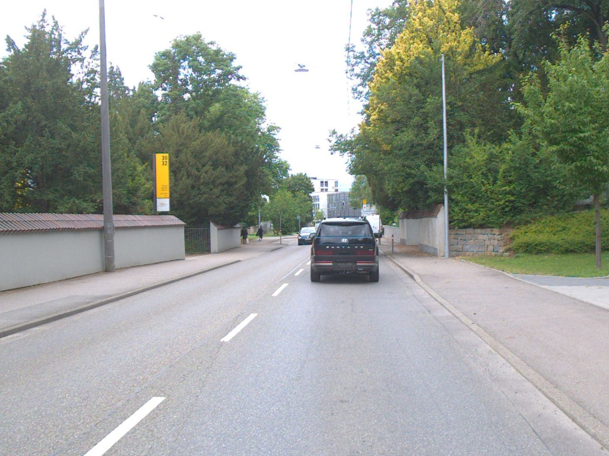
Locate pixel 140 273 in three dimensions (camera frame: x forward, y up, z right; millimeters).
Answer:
(24610, -1590, -5952)

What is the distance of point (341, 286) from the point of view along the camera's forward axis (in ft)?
60.5

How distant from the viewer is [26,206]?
89.6 ft

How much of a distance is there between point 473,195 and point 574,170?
9986mm

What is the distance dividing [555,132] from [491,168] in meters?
9.95

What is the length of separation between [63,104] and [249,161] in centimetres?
2127

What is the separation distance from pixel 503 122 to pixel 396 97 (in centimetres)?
1097

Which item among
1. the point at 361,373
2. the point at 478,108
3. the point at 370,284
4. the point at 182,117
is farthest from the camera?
the point at 182,117

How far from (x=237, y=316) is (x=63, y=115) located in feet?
53.1

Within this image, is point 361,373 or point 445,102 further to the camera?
point 445,102

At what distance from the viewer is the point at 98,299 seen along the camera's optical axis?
15.7m

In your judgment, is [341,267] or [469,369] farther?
[341,267]

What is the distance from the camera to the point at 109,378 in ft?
23.1

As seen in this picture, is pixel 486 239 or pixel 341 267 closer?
pixel 341 267

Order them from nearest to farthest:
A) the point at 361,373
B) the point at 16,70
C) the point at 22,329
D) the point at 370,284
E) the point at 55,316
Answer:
1. the point at 361,373
2. the point at 22,329
3. the point at 55,316
4. the point at 370,284
5. the point at 16,70

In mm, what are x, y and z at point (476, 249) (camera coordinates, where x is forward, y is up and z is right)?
(27807, -838, 7192)

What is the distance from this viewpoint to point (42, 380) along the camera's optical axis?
705 centimetres

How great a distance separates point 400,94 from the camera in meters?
30.4

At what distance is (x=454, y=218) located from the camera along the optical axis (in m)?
28.5

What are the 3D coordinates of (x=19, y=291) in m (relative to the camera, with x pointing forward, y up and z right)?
(17.33, -1.53, -7.24)

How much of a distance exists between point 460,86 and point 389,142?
18.0ft

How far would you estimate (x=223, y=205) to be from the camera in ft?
140

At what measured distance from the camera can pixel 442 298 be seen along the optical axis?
1461 centimetres
